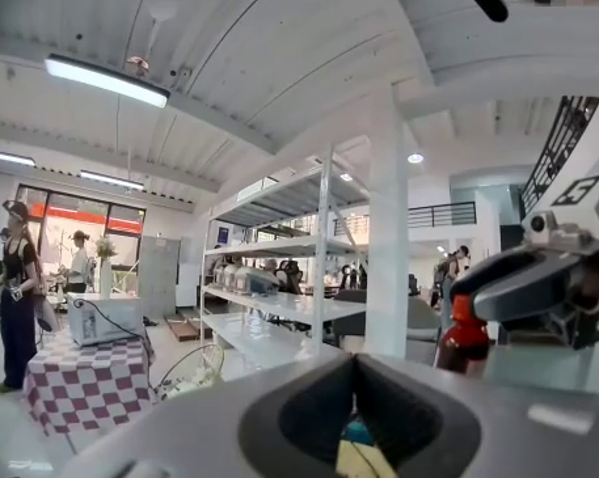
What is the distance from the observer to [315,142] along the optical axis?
203.3cm

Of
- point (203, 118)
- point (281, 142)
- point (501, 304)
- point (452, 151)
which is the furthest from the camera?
point (452, 151)

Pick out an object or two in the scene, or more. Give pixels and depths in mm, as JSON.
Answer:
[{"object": "bottle", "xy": [463, 338], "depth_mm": 110}]

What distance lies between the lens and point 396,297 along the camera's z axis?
3.490ft

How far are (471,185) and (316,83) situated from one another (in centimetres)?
752.1

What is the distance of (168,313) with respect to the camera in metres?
4.243

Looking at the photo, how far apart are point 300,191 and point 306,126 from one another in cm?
117.7

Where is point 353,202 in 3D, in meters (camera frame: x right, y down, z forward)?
(0.434, -0.310, 1.581)

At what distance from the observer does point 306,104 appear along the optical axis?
6.016 ft

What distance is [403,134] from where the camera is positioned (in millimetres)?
1370

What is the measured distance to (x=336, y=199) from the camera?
157.9 cm

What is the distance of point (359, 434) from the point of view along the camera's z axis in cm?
84.8

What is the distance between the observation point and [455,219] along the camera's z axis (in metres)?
5.593

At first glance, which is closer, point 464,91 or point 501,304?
point 501,304

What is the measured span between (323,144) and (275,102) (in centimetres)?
64.9

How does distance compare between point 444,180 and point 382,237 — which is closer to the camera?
point 382,237

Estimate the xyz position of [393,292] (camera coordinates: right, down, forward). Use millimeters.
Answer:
(563, 327, 1071)

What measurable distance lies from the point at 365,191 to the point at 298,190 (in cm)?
49.2
